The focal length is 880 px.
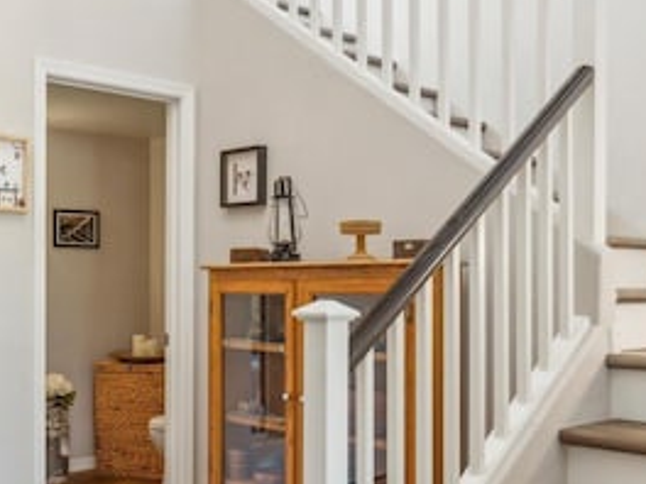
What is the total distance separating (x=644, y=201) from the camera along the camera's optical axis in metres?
3.93

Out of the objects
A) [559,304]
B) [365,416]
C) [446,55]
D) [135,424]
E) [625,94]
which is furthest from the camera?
[135,424]

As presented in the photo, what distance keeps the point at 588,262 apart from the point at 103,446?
356cm

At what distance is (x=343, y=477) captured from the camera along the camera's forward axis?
1990 mm

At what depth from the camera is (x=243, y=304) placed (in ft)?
11.4

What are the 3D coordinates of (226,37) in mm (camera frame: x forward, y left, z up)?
(4020, 449, 931)

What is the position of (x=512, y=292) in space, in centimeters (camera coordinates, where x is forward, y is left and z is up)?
(320, -64, -18)

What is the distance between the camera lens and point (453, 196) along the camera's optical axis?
10.8 ft

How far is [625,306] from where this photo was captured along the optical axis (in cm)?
295

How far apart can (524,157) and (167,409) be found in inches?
85.6

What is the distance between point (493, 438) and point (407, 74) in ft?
6.86

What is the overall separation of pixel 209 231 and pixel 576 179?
170 cm

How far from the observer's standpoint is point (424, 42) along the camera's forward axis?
4371 millimetres

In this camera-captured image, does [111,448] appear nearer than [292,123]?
No

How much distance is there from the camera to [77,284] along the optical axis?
18.4 ft

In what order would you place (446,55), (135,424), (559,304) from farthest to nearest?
(135,424) → (446,55) → (559,304)

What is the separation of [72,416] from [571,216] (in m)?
3.74

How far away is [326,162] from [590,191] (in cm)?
115

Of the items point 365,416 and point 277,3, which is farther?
point 277,3

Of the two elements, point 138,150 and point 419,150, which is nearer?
point 419,150

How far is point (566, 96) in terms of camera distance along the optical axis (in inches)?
107

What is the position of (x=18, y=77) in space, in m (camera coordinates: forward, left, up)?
(3.39, 1.22, 0.66)

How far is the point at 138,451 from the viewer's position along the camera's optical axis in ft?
17.2
